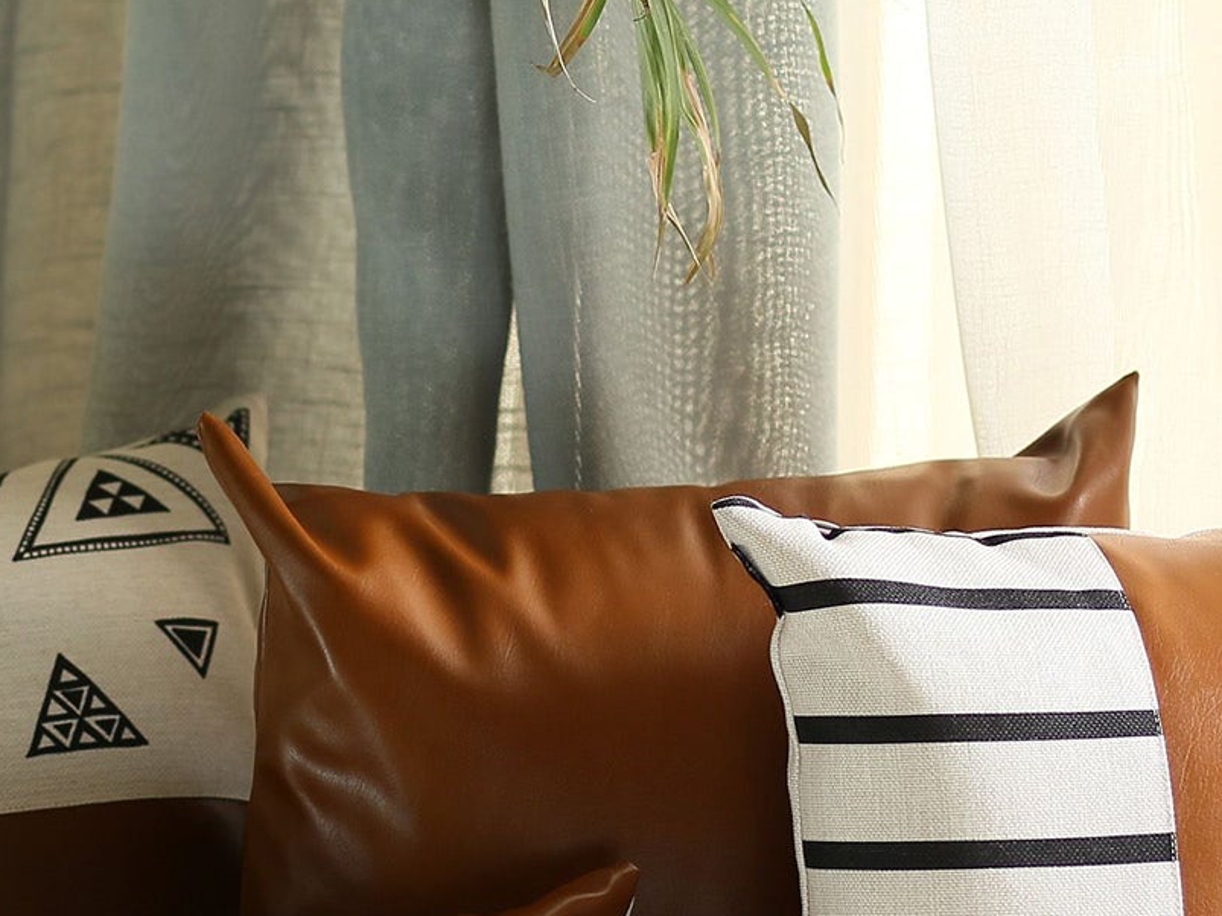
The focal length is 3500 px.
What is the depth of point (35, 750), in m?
1.578
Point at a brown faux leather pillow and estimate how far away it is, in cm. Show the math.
Location: (572, 712)
Edges: (257, 788), (1120, 521)
Size in pixels = √((1120 - 257)² + (788 - 521)²) = 903 px
Real size ≈ 37.9 cm
Depth = focal length · real size / size in pixels = 3500 · 37.9 / 903 = 146.9 cm
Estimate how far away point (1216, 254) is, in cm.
164.9
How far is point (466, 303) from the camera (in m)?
1.835
